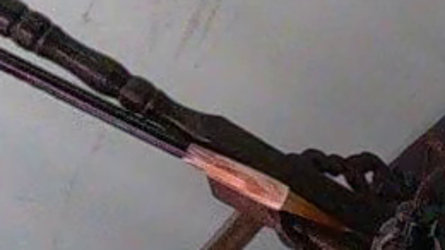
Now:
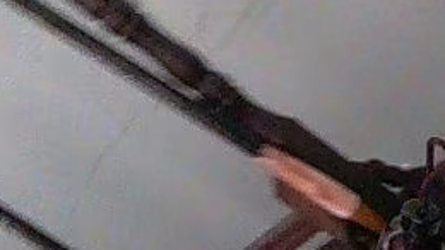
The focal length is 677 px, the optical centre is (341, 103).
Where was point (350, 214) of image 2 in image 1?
[281, 205]
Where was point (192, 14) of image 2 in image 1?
[142, 27]
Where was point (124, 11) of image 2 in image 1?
[33, 26]
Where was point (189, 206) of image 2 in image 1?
[167, 219]
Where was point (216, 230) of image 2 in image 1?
[198, 240]
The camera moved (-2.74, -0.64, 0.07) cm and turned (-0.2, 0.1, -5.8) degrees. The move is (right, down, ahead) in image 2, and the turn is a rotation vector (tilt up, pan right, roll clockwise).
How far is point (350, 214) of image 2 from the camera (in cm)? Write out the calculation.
Same point in image 1: (281, 205)
Lens distortion: small
Corrected for the turn = (281, 205) rotated by (0.2, -0.1, 5.8) degrees = (270, 196)
Disparity in x = 270 - 350 = -80 px
Pixels from centre = 270 - 341 = -71 px
Depth = (focal length · move right - pixels from centre · move ahead) / disparity = (677 · (-2.74) - (-71) · 0.07) / (-80) = (-1854.98 - (-4.97)) / (-80) = -1850.01 / (-80) = 23.1 cm
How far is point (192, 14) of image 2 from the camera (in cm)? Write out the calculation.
Same point in image 1: (142, 27)
Lens distortion: small
Corrected for the turn = (142, 27) rotated by (0.2, -0.1, 5.8) degrees = (149, 5)
Disparity in x = 149 - 192 = -43 px
Pixels from centre = 149 - 341 = -192 px
Depth = (focal length · move right - pixels from centre · move ahead) / disparity = (677 · (-2.74) - (-192) · 0.07) / (-43) = (-1854.98 - (-13.44)) / (-43) = -1841.54 / (-43) = 42.8 cm
